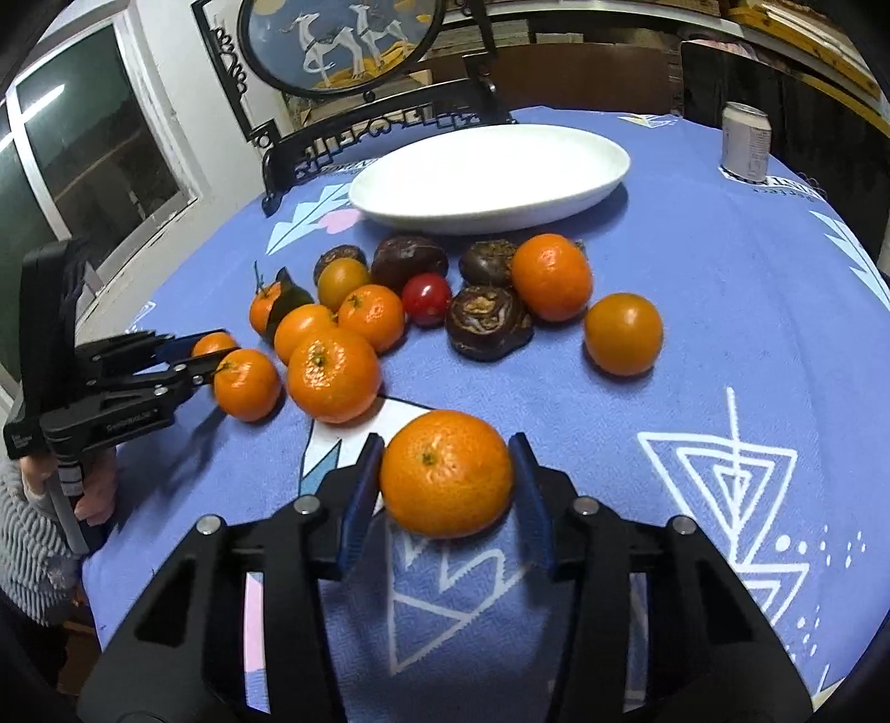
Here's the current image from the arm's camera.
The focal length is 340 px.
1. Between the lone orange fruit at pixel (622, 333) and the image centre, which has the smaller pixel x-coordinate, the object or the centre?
The centre.
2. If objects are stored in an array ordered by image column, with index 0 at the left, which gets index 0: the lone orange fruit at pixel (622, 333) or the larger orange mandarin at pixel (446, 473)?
The larger orange mandarin.
